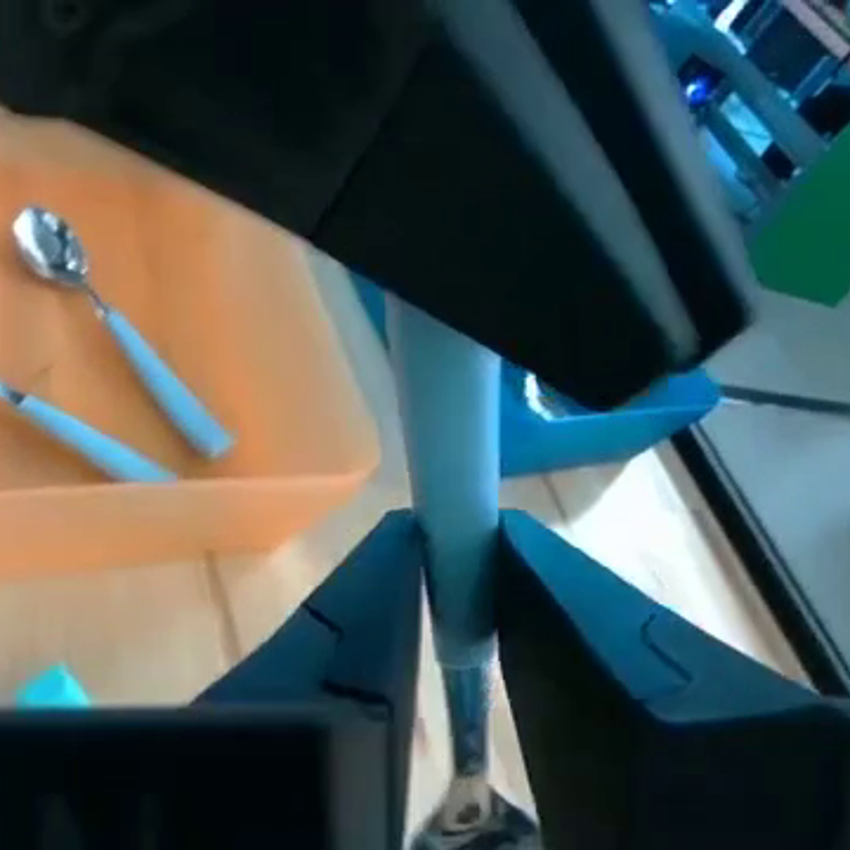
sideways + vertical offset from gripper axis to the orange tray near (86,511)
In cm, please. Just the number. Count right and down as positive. -11.6, 6.0
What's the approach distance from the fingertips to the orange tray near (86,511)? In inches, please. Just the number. 5.2
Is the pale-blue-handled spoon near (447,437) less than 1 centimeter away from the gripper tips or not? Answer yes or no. no
